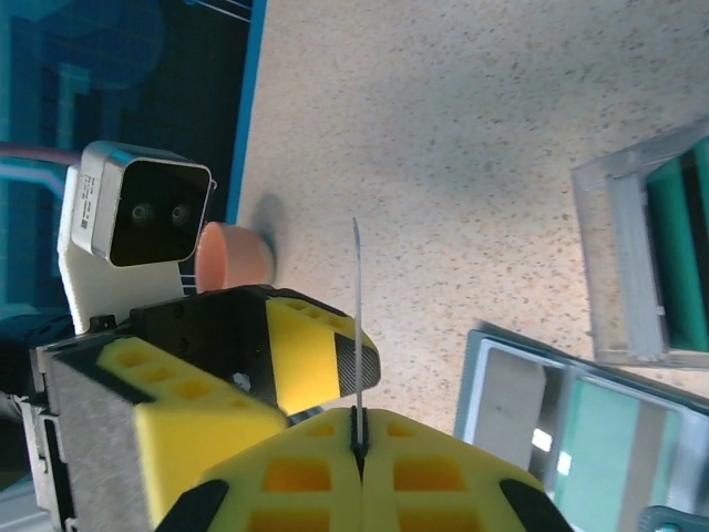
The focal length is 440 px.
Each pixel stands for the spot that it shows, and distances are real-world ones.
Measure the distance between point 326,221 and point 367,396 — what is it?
19.7 centimetres

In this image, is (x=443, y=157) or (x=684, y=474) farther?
(x=443, y=157)

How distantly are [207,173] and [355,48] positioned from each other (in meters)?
0.35

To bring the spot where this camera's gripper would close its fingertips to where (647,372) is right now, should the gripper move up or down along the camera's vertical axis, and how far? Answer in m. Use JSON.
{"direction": "down", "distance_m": 0.022}

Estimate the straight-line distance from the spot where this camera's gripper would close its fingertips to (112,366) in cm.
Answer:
7.8

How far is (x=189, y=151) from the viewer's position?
2.308ft

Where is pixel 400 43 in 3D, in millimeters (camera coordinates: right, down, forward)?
(41, -212, 403)

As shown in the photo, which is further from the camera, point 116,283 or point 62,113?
point 62,113

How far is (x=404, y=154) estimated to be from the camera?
0.40 metres

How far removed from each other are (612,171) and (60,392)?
0.28m

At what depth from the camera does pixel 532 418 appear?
278 mm

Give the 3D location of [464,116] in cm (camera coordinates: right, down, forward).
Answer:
(8.6, -12.2, 34.2)

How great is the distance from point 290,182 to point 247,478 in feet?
1.71

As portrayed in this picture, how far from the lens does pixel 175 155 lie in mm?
173

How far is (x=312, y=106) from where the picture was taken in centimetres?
52.2

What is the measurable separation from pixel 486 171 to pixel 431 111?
0.275 feet

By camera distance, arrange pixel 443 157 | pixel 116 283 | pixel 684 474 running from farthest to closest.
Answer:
1. pixel 443 157
2. pixel 684 474
3. pixel 116 283

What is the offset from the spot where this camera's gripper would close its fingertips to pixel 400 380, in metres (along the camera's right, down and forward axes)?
(0.039, 0.065, 0.298)

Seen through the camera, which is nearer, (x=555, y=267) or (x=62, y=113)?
(x=555, y=267)

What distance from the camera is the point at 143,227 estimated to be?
16.0 centimetres

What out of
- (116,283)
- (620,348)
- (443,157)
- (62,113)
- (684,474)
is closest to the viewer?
(116,283)

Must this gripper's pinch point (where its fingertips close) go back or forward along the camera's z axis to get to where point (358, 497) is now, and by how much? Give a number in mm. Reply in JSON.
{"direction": "back", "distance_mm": 36}

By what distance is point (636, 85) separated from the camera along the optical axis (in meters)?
0.25

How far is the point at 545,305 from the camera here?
0.28 metres

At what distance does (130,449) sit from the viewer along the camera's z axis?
111 millimetres

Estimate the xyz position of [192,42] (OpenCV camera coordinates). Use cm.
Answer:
(-25.3, -35.2, 66.4)

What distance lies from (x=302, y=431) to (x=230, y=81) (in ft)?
2.45
